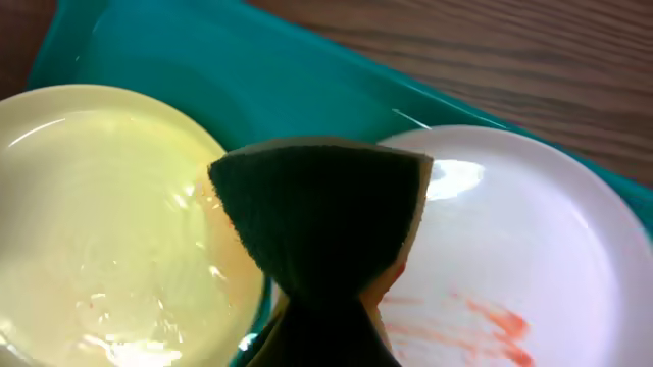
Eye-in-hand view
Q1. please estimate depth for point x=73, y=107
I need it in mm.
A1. Depth: 188 millimetres.

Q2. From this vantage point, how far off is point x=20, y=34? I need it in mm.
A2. About 230 millimetres.

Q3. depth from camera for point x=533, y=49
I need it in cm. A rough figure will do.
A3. Point x=533, y=49 sits about 18 centimetres away.

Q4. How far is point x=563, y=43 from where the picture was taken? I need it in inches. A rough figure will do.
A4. Around 7 inches.

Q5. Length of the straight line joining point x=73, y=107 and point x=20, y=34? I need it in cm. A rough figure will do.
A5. My estimate is 10 centimetres.

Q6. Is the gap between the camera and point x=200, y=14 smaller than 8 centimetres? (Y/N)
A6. N

